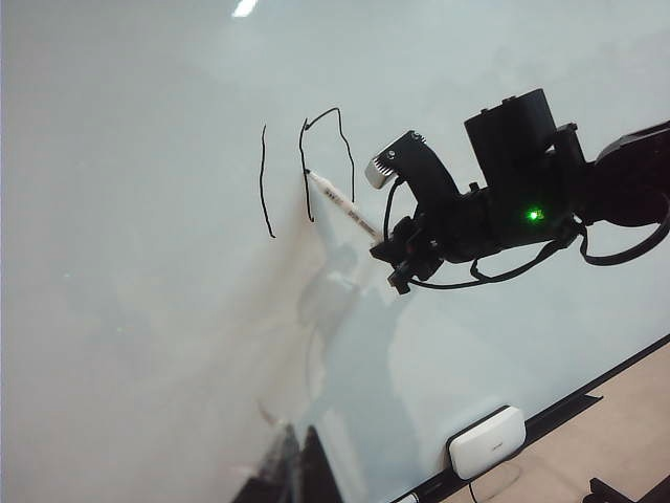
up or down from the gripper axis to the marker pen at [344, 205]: down
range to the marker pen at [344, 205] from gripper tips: 441 millimeters
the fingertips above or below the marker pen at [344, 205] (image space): below
